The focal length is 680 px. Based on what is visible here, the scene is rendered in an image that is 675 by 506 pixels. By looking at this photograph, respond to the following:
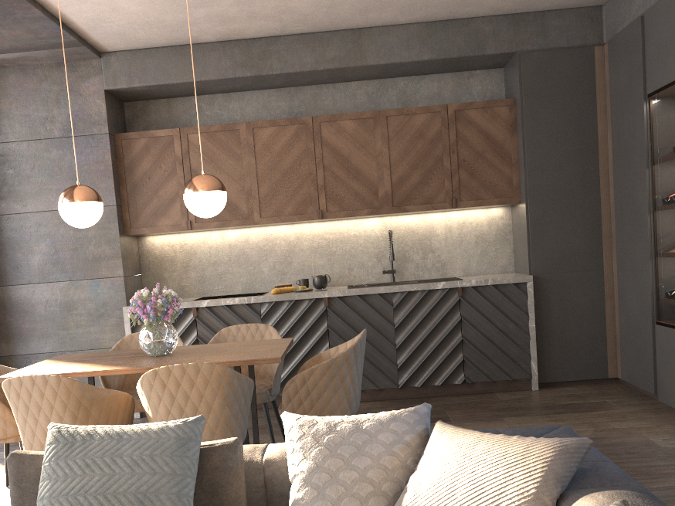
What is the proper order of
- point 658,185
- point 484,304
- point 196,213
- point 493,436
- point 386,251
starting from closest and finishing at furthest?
1. point 493,436
2. point 196,213
3. point 658,185
4. point 484,304
5. point 386,251

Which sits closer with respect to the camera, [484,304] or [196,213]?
[196,213]

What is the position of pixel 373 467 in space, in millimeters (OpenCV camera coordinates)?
(112, 664, 2065)

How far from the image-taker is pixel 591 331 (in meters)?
5.67

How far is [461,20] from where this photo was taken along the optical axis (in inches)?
224

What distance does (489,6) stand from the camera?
548 centimetres

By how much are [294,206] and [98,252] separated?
1.71 metres

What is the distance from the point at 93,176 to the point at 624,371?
4.66 m

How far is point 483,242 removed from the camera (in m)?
6.19

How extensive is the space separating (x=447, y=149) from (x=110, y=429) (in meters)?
4.30

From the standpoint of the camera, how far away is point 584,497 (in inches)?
67.8

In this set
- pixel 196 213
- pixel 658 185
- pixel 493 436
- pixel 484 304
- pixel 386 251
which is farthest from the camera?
pixel 386 251

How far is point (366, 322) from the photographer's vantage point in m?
5.61

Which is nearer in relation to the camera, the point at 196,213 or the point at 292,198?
the point at 196,213

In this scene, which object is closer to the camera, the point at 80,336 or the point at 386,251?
the point at 80,336

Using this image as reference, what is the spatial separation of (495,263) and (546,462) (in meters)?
4.47

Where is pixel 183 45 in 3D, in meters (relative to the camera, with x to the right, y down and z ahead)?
(-1.27, -1.69, 5.74)

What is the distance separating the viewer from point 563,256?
5673mm

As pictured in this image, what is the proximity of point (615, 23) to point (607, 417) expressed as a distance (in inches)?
118

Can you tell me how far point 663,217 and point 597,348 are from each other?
1345 millimetres

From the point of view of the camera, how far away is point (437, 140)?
19.2 feet

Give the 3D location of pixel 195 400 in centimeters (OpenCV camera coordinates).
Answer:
(-63, 65, 297)

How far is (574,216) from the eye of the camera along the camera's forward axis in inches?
223
